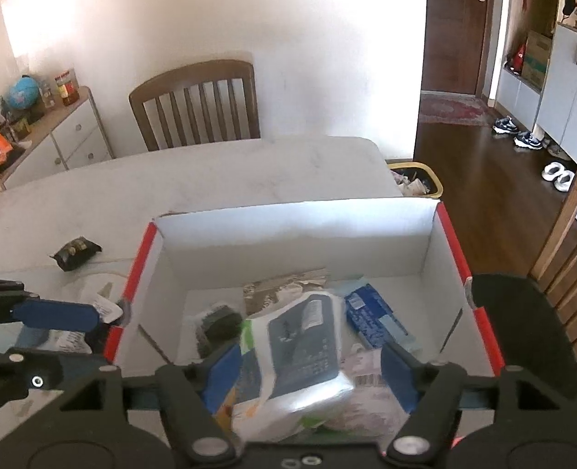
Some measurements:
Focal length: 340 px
Question: How far do you reckon the small black packet at (75, 253) is from the blue pack at (373, 317)? Roughly is fine.
Answer: 40 centimetres

Question: So how far away from us is the blue pack at (373, 317) in this picture? Roughly is fine.
Answer: 27 centimetres

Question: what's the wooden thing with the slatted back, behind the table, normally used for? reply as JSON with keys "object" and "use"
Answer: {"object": "chair", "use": "sitting"}

Question: Is the point at (540, 145) more than 300 centimetres from where the picture was taken? True or false?
Answer: False

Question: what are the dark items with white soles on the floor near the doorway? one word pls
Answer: shoes

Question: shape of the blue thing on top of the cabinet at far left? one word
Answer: round

